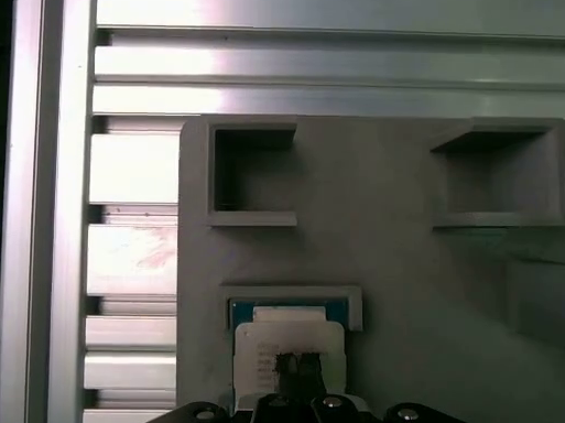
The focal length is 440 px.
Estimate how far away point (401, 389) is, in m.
0.18
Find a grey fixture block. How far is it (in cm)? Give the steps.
Pixel: (502, 166)
Endpoints: (438, 172), (564, 172)
Size in the image = 564 − 438 = 126 px
Real size ≈ 4.8 cm
Distance = focal length × real size ÷ size in the image = 440 × 4.8 ÷ 126 = 16.8 cm
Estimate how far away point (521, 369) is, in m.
0.18
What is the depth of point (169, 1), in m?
0.19
